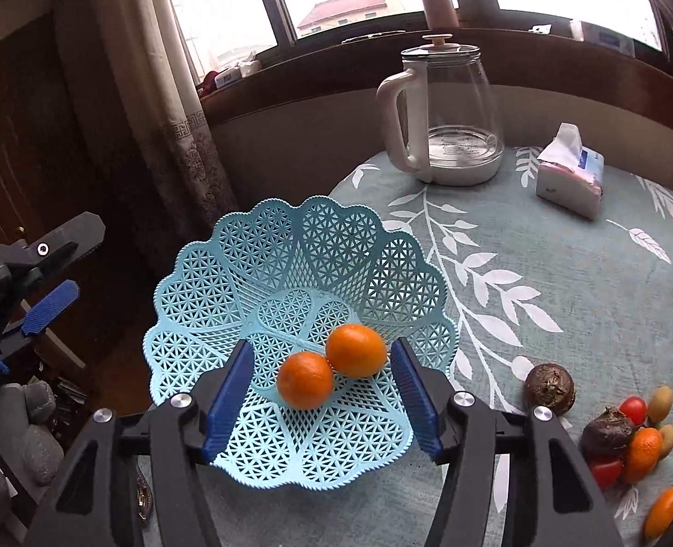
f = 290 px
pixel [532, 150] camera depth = 0.380 m
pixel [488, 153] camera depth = 0.329 m
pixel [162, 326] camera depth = 0.190 m
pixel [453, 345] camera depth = 0.162 m
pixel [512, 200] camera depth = 0.304 m
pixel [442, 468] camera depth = 0.142 m
